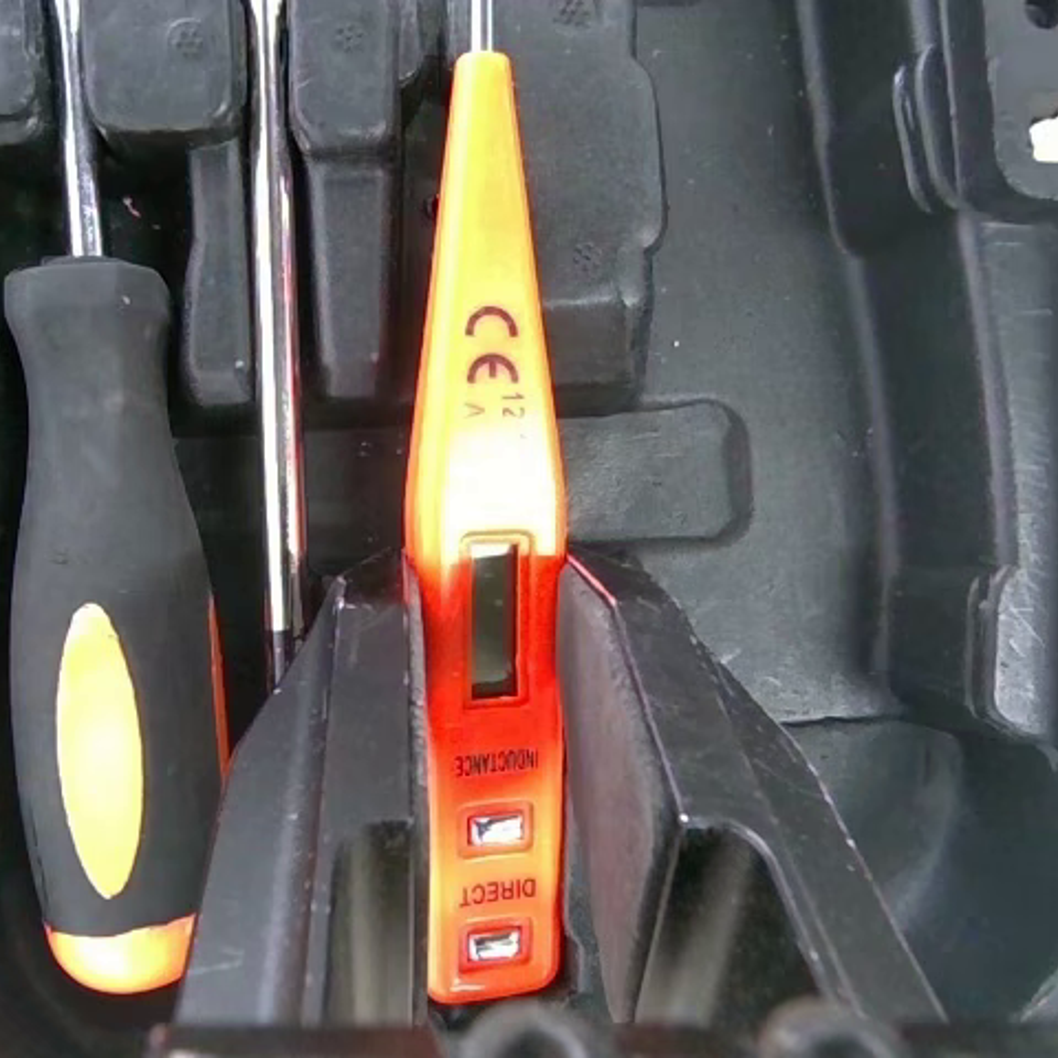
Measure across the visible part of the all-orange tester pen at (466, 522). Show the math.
True size ≈ 1.7 cm
Edges: (404, 522), (565, 522)
Size in pixels = 565 − 404 = 161 px
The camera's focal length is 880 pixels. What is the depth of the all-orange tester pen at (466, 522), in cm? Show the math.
Distance from the camera = focal length × true size / size in pixels = 880 × 1.7 / 161 = 9.3 cm
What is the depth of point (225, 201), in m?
0.101
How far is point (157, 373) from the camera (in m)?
0.099
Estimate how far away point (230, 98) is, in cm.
9.8
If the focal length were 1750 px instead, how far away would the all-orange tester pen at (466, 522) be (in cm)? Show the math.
Distance from the camera = focal length × true size / size in pixels = 1750 × 1.7 / 161 = 18.5 cm
